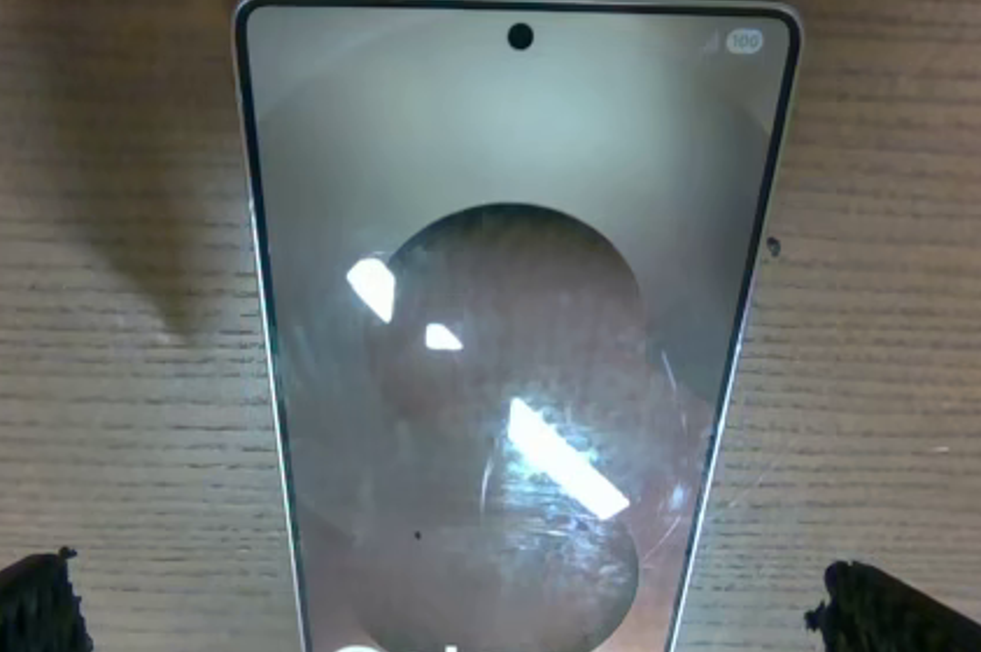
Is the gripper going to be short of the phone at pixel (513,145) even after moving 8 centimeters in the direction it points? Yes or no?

No.

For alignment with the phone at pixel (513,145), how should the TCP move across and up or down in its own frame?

0.7 centimeters to the right, 4.9 centimeters up.

